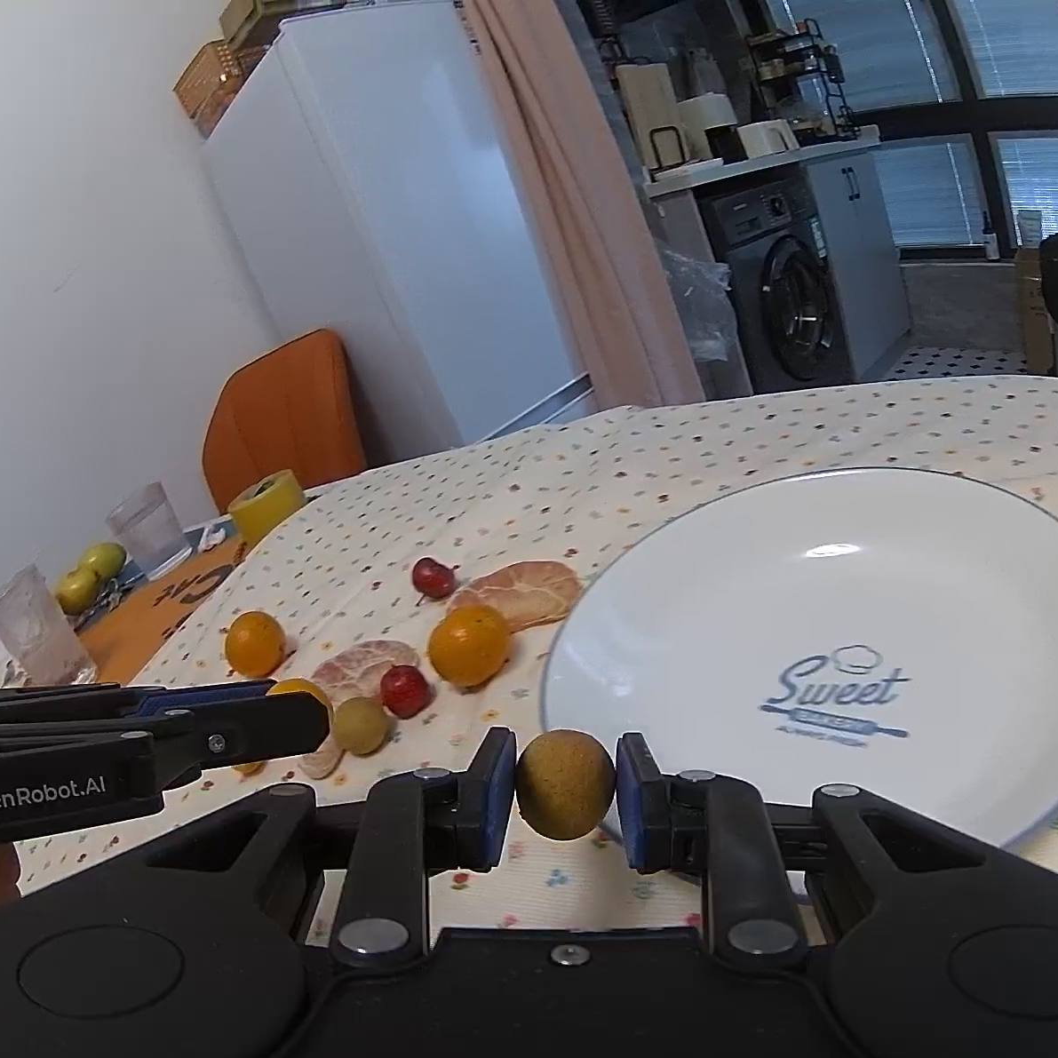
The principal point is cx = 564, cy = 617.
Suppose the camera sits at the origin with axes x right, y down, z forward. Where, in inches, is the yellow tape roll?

(-11.4, -3.4, 23.8)

